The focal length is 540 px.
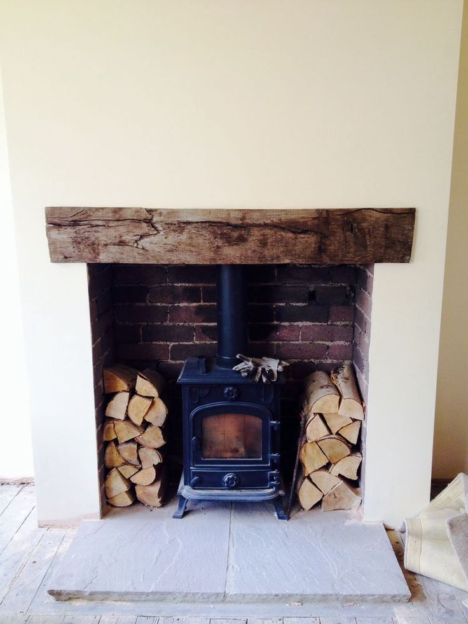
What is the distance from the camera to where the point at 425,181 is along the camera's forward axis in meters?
2.10

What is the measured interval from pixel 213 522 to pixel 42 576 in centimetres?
71

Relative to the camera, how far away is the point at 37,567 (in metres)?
2.17

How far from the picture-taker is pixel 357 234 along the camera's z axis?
83.7 inches

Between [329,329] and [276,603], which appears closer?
[276,603]

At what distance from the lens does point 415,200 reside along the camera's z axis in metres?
2.11

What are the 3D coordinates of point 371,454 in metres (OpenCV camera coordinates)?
(0.58, 0.60, 2.29)

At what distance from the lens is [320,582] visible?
201 centimetres

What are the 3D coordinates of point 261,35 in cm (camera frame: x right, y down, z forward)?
(10, -101, 200)

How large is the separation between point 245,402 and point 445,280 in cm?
108

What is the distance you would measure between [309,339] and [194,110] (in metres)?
1.17

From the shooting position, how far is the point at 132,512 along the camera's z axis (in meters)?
2.44

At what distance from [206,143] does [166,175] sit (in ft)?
0.65

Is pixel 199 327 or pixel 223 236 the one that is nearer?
pixel 223 236

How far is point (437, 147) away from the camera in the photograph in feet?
6.79

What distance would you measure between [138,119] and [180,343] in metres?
1.06

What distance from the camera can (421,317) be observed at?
7.20ft

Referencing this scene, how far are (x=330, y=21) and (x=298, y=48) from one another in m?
0.15

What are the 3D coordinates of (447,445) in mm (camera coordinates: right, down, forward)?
(1045, 652, 2658)

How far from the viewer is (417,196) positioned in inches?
83.0
